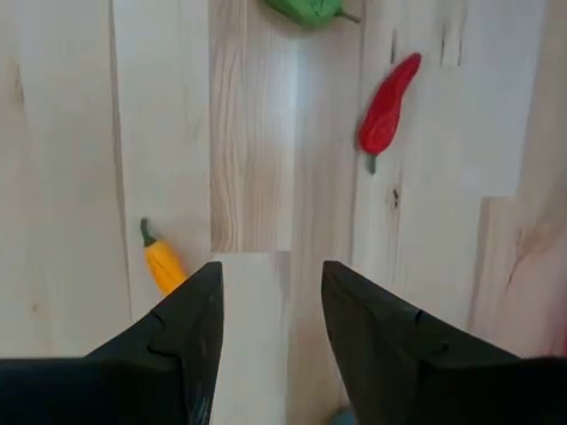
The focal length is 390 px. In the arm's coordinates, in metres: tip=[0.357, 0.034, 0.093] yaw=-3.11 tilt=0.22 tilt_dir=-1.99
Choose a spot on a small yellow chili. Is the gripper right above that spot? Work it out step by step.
Small yellow chili: at (163, 262)
Where the gripper would land: (238, 221)
Error right in the image ~ -0.039 m
Error up in the image ~ -0.020 m
Image right, in the arm's axes = (cos(yaw), sin(yaw)) = (cos(-3.11), sin(-3.11)) = (-1.000, -0.032)
Image up, in the arm's axes = (-sin(yaw), cos(yaw)) = (0.032, -1.000)
Move = error right * image right + error up * image up = -0.039 * (-1.000, -0.032) + (-0.020) * (0.032, -1.000) = (0.038, 0.021) m
Target = tip + move = (0.357, 0.034) + (0.038, 0.021) = (0.395, 0.055) m
Length of the move = sqrt(0.038**2 + 0.021**2) = 0.043 m
Lined up (within 0.02 m)? 0.043 >= 0.02, so no
